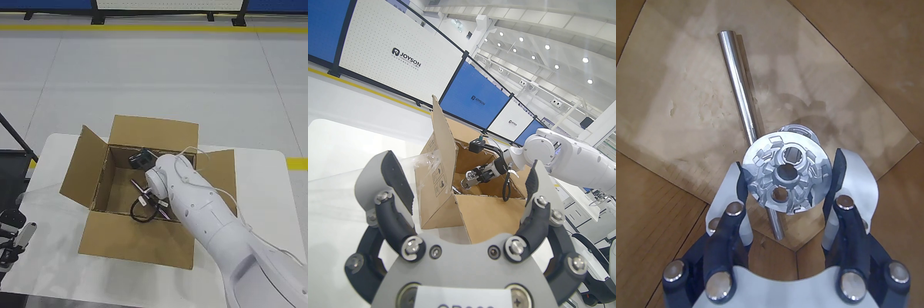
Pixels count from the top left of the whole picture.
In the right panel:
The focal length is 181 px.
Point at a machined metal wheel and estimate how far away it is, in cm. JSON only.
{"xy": [784, 176], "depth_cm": 10.3}
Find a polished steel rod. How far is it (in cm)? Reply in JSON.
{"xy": [739, 77], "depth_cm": 15.1}
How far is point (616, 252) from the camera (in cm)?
12.4
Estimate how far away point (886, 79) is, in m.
0.126
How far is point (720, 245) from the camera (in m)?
0.070
